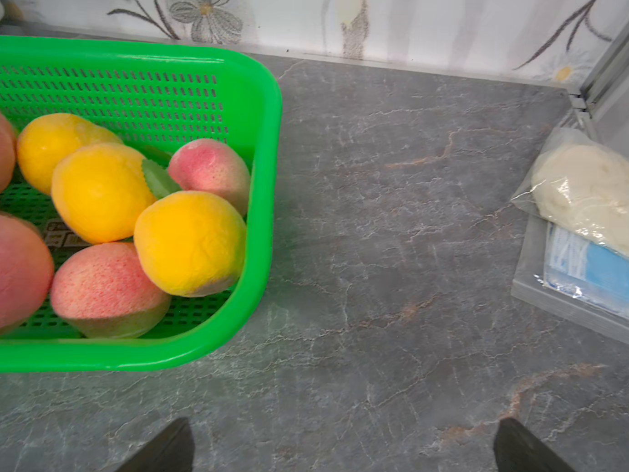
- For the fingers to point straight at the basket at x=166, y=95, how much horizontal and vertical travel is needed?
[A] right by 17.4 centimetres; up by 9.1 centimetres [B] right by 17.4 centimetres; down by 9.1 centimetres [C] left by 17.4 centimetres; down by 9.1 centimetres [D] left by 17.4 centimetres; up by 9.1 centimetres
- [D]
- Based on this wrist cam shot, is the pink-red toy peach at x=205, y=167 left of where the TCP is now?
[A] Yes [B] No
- [A]
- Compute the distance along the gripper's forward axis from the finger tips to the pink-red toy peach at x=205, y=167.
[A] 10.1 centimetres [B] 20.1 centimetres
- [B]
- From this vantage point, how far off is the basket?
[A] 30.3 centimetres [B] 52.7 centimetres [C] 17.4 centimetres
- [A]
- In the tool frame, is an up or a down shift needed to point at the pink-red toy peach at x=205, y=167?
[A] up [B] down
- [A]
